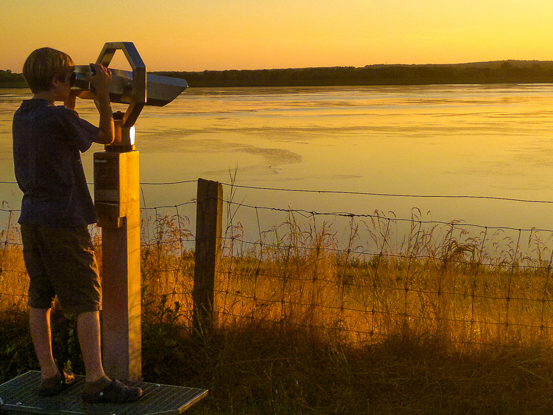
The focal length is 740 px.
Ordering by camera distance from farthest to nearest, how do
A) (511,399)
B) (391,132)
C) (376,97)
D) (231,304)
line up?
1. (376,97)
2. (391,132)
3. (231,304)
4. (511,399)

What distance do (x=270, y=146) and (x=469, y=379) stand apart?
1946 centimetres

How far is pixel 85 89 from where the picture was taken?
3.69 meters

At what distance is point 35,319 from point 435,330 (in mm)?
2813

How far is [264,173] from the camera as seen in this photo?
17948mm

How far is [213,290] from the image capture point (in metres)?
5.42

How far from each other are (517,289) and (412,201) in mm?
7507

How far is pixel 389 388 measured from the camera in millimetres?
4745

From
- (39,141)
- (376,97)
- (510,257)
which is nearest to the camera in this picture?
(39,141)

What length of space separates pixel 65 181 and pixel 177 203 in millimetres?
10874

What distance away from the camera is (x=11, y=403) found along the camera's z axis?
3759mm

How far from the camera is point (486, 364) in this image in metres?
4.95

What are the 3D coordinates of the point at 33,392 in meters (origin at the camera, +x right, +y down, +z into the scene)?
(-1.28, 0.97, 3.92)

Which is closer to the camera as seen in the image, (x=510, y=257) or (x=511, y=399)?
(x=511, y=399)

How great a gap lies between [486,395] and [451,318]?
825mm

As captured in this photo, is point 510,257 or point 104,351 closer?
point 104,351

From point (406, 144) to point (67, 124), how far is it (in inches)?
879

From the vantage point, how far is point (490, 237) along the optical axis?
11614 mm

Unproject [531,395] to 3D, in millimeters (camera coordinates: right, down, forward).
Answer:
(1567, 1158, 4608)

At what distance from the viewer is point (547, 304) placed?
21.5ft

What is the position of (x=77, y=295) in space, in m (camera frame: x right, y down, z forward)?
(-0.98, 0.43, 3.67)

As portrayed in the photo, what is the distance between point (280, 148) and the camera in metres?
23.3
